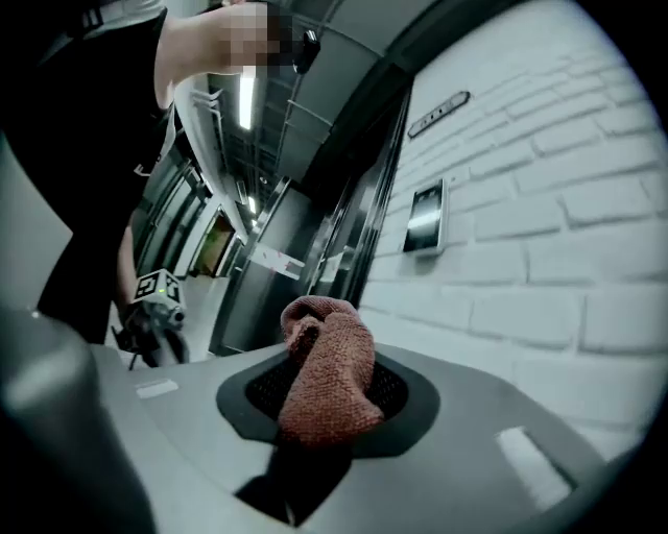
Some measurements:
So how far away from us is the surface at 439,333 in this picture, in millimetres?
about 184mm
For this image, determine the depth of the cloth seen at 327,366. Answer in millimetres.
about 70mm
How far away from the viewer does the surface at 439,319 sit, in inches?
about 7.6in
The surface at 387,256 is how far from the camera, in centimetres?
about 37.8cm
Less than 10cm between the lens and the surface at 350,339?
yes
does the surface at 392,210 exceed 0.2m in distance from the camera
yes
